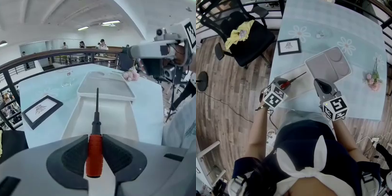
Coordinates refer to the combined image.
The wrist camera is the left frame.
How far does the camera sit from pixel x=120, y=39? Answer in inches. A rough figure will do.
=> Roughly 167 inches.
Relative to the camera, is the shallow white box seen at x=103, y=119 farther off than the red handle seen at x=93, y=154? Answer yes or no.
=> yes
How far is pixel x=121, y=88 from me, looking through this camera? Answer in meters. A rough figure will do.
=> Depth: 0.28 meters.
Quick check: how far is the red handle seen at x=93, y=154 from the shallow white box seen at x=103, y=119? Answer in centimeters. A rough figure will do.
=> About 15 centimeters.
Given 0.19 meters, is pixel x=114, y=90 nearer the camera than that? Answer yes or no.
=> no
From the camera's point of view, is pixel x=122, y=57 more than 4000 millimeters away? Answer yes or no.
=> no
